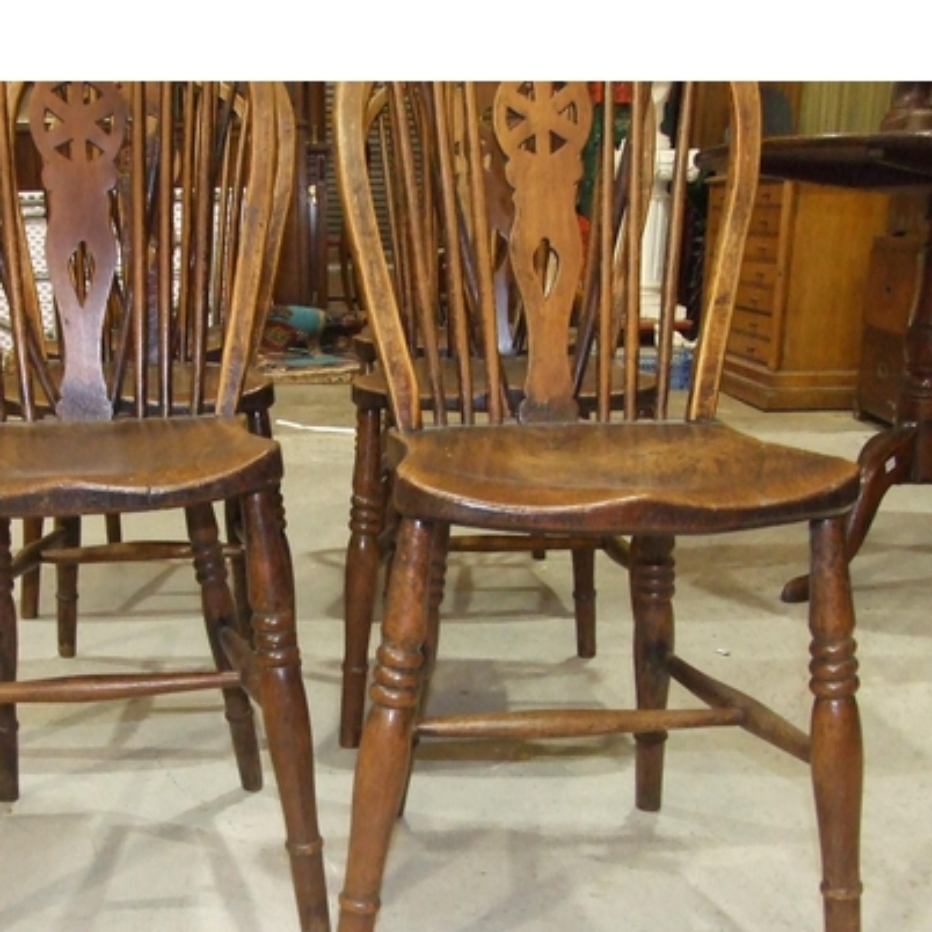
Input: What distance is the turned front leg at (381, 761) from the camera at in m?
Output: The depth is 1.46 metres.
